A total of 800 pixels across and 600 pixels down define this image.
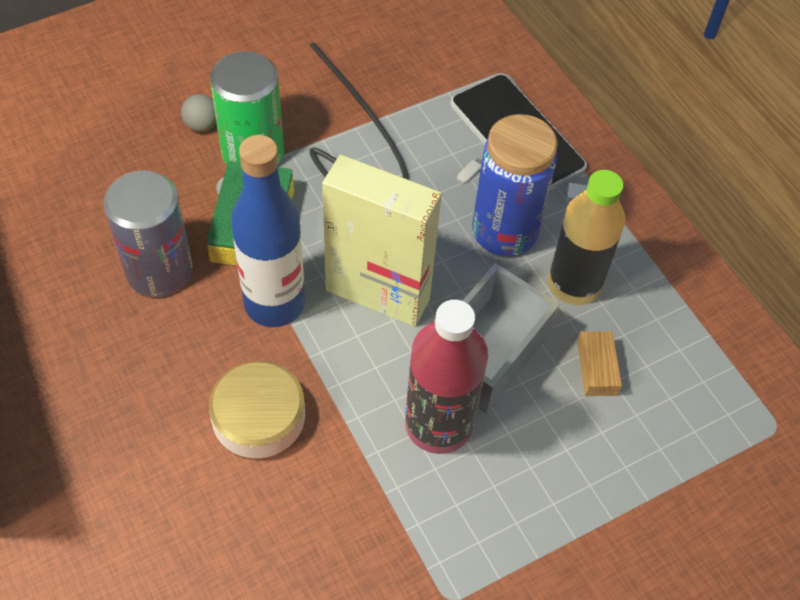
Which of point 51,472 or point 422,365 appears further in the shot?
point 51,472

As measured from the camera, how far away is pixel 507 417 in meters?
1.042

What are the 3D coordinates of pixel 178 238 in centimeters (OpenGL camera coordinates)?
(-20.5, 5.7, -104.1)

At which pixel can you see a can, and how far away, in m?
[149, 232], 1.003 m

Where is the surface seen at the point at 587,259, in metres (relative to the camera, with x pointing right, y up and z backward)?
(0.174, 0.038, -1.041)

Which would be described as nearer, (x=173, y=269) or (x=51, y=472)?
(x=51, y=472)

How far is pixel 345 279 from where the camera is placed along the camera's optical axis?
1073 mm

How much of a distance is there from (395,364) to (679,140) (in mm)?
1432

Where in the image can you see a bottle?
(588, 240)

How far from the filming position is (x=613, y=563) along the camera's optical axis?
3.187 ft

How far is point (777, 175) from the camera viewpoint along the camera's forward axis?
227.7cm

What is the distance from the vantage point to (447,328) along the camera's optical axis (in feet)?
2.852

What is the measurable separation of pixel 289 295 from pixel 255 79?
0.217 meters

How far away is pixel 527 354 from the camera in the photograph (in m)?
1.050

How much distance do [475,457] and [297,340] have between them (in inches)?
8.07

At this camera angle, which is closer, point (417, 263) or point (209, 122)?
point (417, 263)

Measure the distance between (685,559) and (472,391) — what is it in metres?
0.245

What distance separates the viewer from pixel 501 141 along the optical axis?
102.7cm

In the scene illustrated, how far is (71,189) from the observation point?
116.2 centimetres
